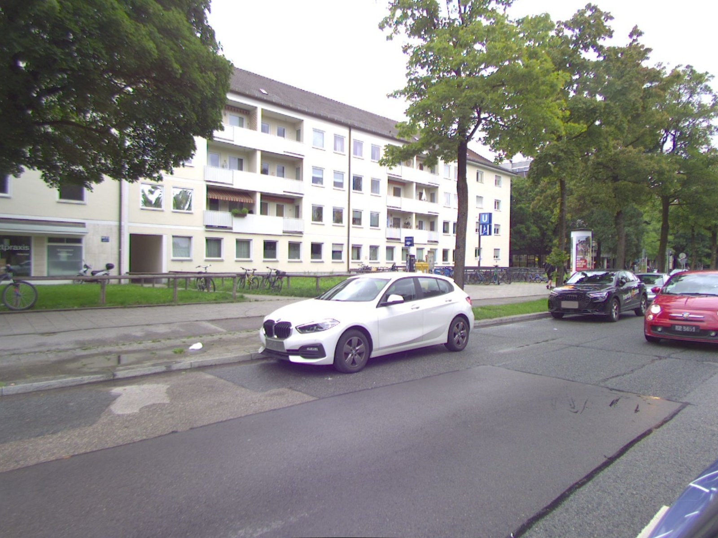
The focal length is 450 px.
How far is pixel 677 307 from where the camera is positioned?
895cm

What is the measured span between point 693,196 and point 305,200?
25.5 m

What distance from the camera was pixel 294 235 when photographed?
33991mm

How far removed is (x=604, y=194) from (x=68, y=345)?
21546 mm

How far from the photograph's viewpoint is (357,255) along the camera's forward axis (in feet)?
143

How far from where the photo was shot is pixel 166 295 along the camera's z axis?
14308 mm

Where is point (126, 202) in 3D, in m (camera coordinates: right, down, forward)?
(-13.63, -3.76, 25.66)

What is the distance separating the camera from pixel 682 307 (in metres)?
8.90

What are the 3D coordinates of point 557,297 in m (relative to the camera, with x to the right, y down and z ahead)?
(5.97, 0.82, 13.65)

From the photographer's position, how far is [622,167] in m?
22.8

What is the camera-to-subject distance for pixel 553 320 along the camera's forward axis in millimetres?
13106

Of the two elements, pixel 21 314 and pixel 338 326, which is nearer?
pixel 338 326

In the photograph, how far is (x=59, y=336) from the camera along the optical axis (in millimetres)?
8064

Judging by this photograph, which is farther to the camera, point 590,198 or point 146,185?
point 146,185

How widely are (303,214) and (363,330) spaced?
93.4 feet

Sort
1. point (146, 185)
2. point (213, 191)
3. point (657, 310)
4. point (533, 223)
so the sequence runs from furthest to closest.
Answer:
1. point (533, 223)
2. point (213, 191)
3. point (146, 185)
4. point (657, 310)

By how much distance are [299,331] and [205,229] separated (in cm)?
2468

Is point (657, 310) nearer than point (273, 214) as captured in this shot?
Yes

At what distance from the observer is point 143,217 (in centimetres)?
2632

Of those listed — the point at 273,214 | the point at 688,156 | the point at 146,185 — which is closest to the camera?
the point at 688,156

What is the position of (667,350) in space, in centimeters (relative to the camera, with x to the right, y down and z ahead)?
(566, 145, 838)

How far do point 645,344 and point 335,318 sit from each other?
6.51 metres

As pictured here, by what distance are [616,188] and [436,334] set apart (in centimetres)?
1906
